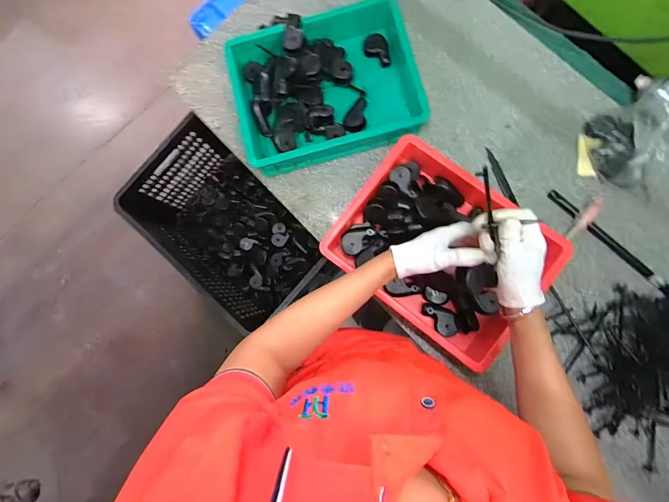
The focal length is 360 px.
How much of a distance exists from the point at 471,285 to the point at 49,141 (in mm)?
2016

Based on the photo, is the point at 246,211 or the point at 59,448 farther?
the point at 59,448

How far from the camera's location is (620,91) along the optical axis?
69.2cm

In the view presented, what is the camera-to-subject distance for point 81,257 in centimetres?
151.2

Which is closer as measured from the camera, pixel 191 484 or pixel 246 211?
pixel 191 484

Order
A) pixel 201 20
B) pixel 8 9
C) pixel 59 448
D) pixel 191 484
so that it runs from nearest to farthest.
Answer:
pixel 191 484 → pixel 201 20 → pixel 59 448 → pixel 8 9

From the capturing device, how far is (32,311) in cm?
145.5

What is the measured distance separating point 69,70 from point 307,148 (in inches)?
64.54

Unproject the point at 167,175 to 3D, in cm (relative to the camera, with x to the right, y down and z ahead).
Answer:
(-48.0, -21.7, 101.0)

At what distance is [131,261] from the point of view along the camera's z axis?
1532 mm

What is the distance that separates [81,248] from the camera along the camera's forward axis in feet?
4.988

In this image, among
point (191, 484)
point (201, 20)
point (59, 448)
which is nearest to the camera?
point (191, 484)

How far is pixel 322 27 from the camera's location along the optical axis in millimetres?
683

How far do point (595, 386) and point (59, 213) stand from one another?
6.453ft

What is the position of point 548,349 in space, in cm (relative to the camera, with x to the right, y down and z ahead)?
(25.4, 11.7, 43.4)

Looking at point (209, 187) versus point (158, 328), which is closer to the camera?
point (209, 187)

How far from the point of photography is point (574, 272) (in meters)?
0.657

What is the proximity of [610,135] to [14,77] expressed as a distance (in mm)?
2264

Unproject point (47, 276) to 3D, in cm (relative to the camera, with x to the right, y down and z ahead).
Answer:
(-121.5, 10.8, 147.9)

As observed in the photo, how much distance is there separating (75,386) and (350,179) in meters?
1.488

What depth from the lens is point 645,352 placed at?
1.915ft

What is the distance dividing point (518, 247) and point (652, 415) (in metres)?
0.410

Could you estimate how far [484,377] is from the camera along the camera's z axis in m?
0.644
